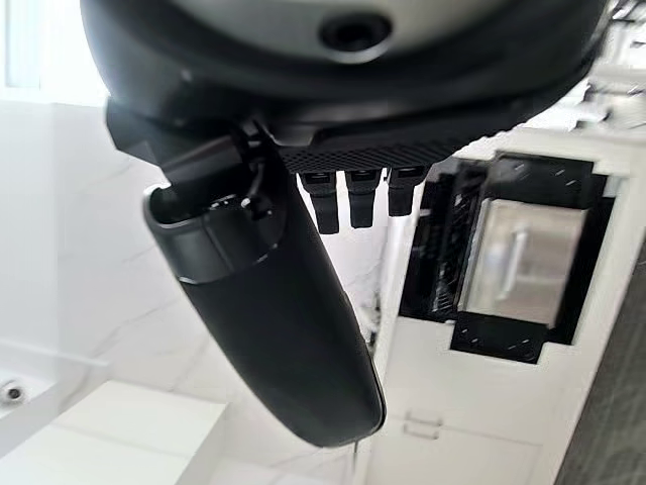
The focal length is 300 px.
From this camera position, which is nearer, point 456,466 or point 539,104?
point 539,104

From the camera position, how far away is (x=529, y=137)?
2.962ft

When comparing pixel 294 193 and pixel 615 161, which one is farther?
pixel 615 161

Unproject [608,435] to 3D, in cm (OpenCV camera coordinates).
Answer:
(87.8, 56.4, 91.0)

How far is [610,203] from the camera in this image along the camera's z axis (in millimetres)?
896

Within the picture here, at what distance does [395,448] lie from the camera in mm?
1106

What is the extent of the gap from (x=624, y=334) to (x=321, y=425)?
1255 millimetres

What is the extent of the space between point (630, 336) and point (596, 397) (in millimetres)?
241

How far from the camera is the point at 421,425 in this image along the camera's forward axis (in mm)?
1081

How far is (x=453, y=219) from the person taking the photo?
96.3 cm

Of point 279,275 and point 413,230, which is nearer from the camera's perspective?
point 279,275

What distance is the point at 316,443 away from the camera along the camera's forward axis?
86 millimetres

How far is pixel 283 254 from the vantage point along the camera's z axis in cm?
6.3

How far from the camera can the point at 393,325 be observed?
1.024 meters

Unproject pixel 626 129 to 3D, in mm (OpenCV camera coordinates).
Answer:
(1007, -405, 987)

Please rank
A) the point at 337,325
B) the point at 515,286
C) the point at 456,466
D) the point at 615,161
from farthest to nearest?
the point at 456,466, the point at 615,161, the point at 515,286, the point at 337,325

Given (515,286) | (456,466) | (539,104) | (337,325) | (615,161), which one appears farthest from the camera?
(456,466)

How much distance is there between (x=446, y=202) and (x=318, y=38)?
1.007 m

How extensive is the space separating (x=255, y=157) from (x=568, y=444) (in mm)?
1467

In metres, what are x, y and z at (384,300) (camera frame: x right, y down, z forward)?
(0.205, 0.160, 1.003)

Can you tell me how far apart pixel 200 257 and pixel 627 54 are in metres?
1.524

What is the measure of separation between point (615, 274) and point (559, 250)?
0.423 metres

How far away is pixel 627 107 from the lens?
0.994 metres
